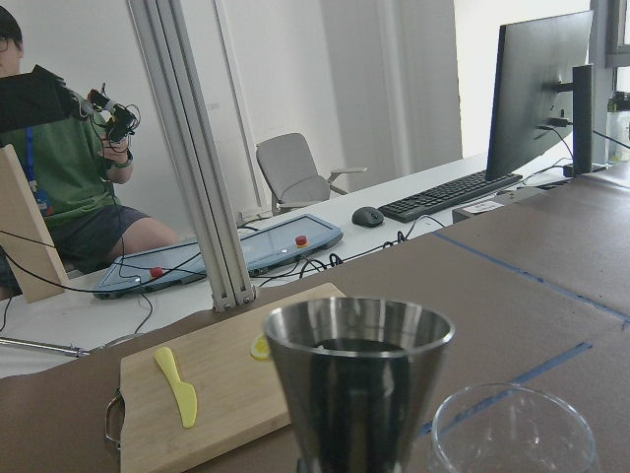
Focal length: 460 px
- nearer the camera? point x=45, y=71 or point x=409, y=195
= point x=45, y=71
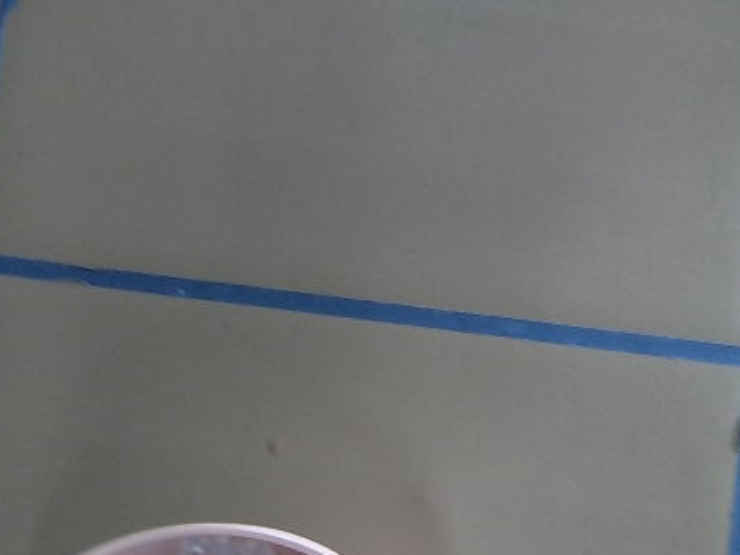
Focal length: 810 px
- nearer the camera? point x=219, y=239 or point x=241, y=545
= point x=241, y=545
